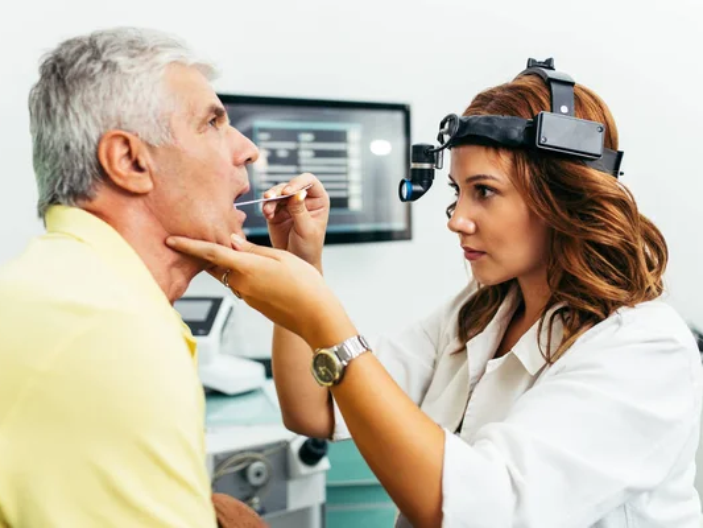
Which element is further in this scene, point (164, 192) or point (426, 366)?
point (426, 366)

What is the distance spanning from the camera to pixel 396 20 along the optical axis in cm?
207

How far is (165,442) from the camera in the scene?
2.27ft

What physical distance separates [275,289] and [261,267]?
0.04 meters

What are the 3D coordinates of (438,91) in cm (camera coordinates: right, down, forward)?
(29, -56, 216)

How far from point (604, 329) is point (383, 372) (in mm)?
391

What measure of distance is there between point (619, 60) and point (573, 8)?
0.81ft

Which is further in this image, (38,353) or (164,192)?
(164,192)

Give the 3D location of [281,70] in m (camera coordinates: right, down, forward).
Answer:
(-0.21, -0.58, 1.99)

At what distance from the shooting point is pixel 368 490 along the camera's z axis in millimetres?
2076

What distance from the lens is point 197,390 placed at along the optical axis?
77cm

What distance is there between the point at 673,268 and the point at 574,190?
1.56 meters

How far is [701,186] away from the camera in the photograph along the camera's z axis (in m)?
2.40

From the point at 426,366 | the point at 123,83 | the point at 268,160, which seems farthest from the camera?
the point at 268,160

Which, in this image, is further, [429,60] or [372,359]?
[429,60]

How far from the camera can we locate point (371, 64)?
81.7 inches

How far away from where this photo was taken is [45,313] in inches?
28.1

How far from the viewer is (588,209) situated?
1124mm

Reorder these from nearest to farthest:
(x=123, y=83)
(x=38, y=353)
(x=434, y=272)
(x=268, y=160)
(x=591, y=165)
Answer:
(x=38, y=353) < (x=123, y=83) < (x=591, y=165) < (x=268, y=160) < (x=434, y=272)

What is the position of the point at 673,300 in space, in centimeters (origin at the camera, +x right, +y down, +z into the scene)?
(119, 13, 242)

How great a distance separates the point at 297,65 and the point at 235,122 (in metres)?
0.32

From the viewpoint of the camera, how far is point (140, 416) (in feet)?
2.25

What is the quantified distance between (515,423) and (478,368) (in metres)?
0.32
